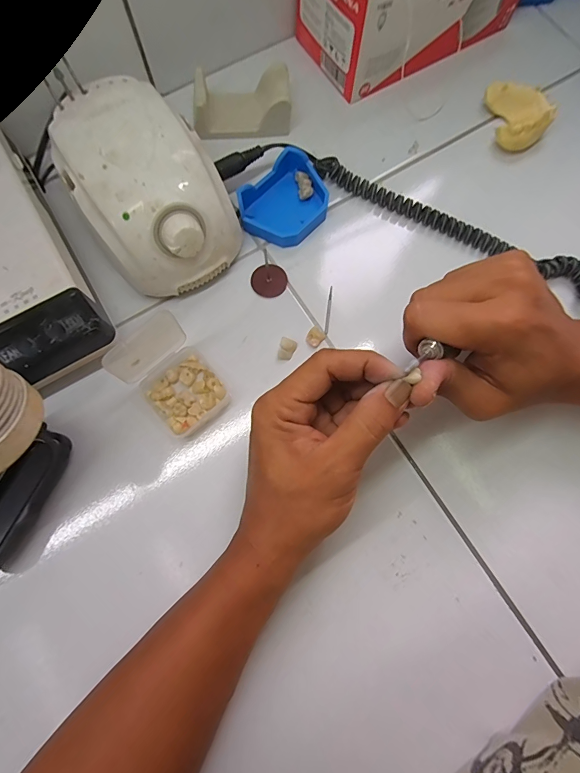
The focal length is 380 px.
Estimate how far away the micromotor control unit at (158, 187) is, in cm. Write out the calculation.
Endpoints: (69, 90), (196, 289)
True size ≈ 18.4 cm
Apparent size = √((196 − 69)² + (289 − 90)²) = 236 px
Distance from the camera = focal length × true size ÷ apparent size = 380 × 18.4 ÷ 236 = 29.6 cm
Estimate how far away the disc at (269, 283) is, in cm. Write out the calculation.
Endpoints: (250, 281), (288, 281)
True size ≈ 3.3 cm
Apparent size = 288 − 250 = 38 px
Distance from the camera = focal length × true size ÷ apparent size = 380 × 3.3 ÷ 38 = 33.0 cm
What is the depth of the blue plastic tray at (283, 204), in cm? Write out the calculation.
Endpoints: (244, 230), (315, 168)
True size ≈ 8.2 cm
Apparent size = √((315 − 244)² + (230 − 168)²) = 94 px
Distance from the camera = focal length × true size ÷ apparent size = 380 × 8.2 ÷ 94 = 33.1 cm
